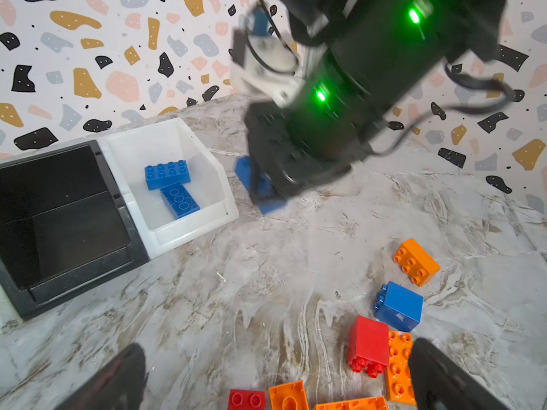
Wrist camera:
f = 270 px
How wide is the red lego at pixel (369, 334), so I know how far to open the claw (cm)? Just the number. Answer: 3.8
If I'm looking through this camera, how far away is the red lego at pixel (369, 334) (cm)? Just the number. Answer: 26.9
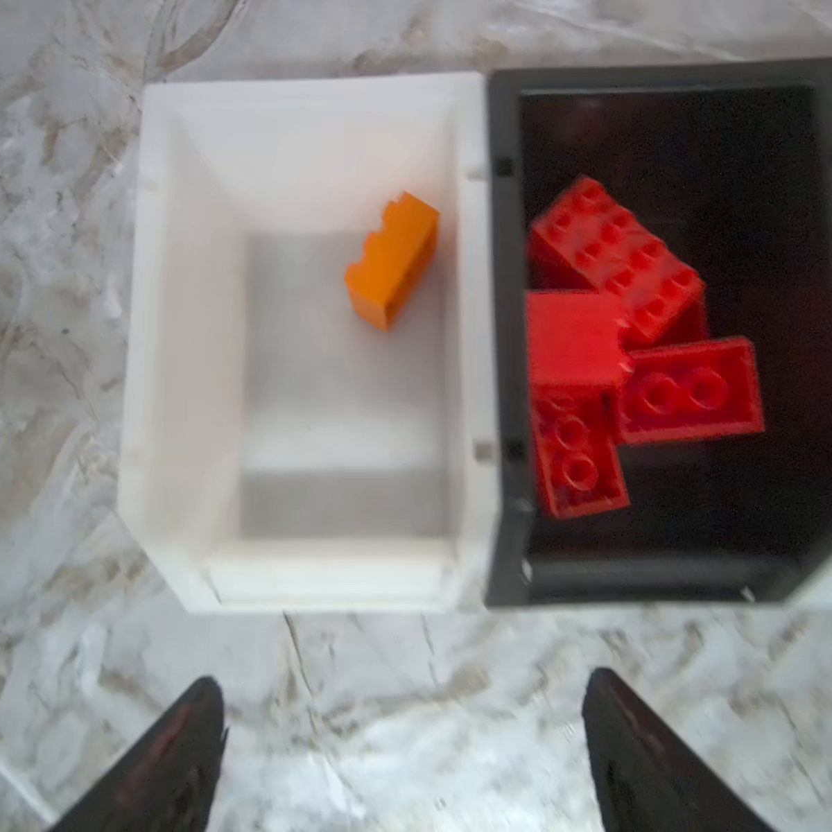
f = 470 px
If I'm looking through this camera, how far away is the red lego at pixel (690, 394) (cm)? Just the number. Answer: 17.8
